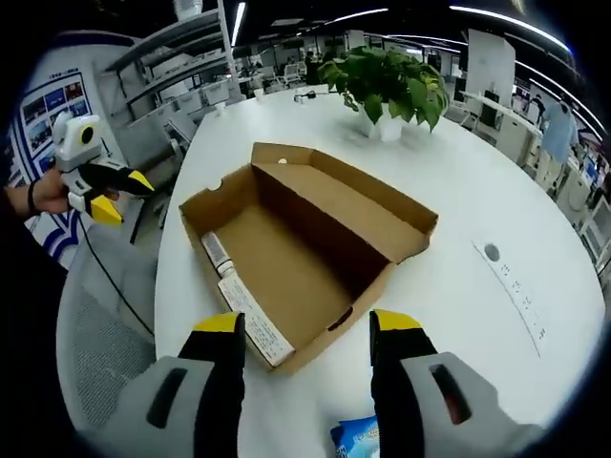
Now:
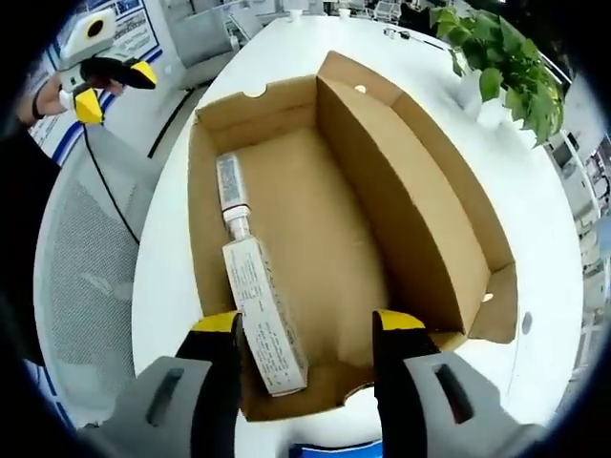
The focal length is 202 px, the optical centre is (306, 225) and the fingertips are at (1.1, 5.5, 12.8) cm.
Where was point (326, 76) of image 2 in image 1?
[257, 162]
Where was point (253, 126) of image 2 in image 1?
[219, 211]
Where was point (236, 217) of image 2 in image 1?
[226, 268]
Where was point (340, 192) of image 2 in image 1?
[293, 239]
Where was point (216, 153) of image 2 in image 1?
[198, 235]
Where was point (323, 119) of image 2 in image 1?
[264, 193]
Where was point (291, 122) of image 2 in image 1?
[244, 201]
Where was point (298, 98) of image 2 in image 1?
[244, 183]
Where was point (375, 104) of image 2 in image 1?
[297, 168]
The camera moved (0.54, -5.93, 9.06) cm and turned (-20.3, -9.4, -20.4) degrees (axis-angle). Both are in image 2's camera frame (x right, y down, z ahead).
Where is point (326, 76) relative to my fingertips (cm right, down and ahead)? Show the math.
Same point in image 1: (257, 162)
Lens distortion: too large to triangulate
Estimated depth ≈ 19.7 cm
Right of the camera ≈ 2.5 cm
Down from the camera ≈ -18.2 cm
Offset = (right, down, depth) − fingertips = (2.5, -18.2, 19.7) − (1.1, 5.5, 12.8) = (1.4, -23.7, 6.9) cm
If I closed now, would that point be between the fingertips? no
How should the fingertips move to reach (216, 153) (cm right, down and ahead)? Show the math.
Same point in image 1: (198, 235)
Lens distortion: too large to triangulate
Estimated depth ≈ 23.2 cm
Right of the camera ≈ -11.8 cm
Down from the camera ≈ -9.4 cm
Offset = (right, down, depth) − fingertips = (-11.8, -9.4, 23.2) − (1.1, 5.5, 12.8) = (-12.9, -14.9, 10.4) cm
If I closed now, would that point be between the fingertips? no
